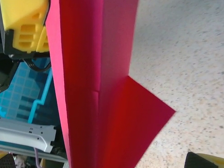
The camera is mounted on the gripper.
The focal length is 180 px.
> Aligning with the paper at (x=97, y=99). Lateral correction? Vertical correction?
0.2 centimeters left / 3.3 centimeters up.
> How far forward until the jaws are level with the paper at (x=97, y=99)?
About 0.7 centimeters.
